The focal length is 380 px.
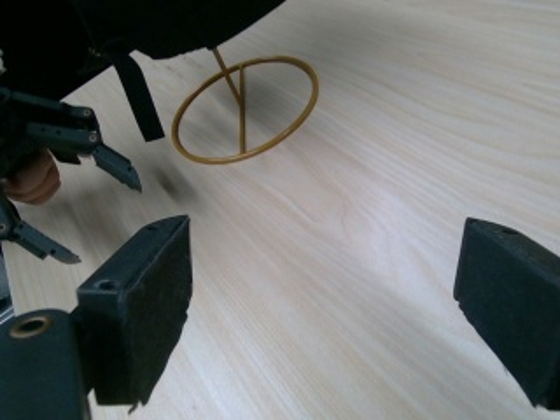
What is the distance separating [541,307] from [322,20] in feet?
1.434

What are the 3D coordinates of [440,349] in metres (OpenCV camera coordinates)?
(0.086, 0.074, 0.201)

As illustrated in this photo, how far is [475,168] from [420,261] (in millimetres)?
80

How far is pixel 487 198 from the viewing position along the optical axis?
0.241 meters

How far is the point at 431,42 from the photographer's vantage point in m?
0.349

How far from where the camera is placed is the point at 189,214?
12.75 inches

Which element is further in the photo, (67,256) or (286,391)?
(67,256)

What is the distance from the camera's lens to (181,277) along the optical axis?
0.290ft

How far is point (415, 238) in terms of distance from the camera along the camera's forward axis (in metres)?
0.242

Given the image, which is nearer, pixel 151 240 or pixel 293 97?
pixel 151 240

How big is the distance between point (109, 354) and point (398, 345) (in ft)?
0.586

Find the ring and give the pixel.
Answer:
[244, 109]

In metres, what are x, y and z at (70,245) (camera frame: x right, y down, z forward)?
(-0.193, 0.033, 0.352)

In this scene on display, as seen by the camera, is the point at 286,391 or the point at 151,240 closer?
the point at 151,240

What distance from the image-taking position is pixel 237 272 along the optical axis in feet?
0.897

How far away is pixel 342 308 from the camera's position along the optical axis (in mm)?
231

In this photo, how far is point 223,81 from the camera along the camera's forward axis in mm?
431

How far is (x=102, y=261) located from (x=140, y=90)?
0.484 ft
